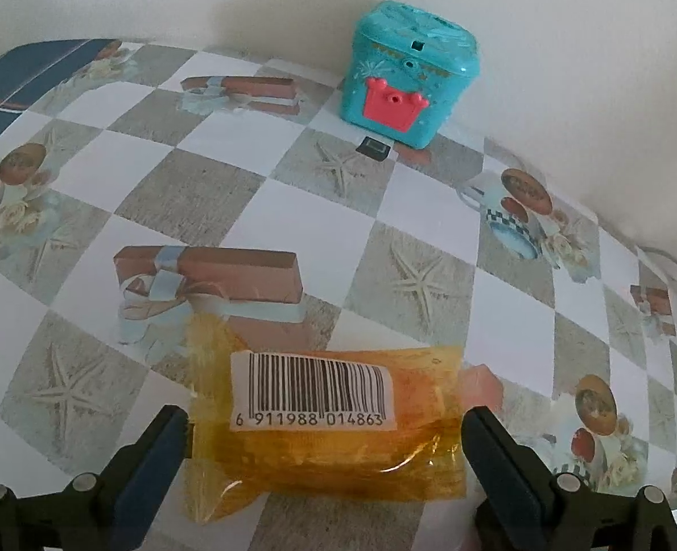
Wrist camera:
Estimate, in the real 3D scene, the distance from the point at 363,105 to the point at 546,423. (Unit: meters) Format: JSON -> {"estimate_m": 0.229}
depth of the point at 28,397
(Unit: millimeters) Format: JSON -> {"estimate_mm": 103}
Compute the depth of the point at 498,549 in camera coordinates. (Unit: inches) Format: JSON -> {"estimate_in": 3.7}
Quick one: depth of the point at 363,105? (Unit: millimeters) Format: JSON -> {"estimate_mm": 221}
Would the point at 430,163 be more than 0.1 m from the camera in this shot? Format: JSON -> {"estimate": true}
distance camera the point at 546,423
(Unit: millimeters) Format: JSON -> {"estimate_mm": 156}
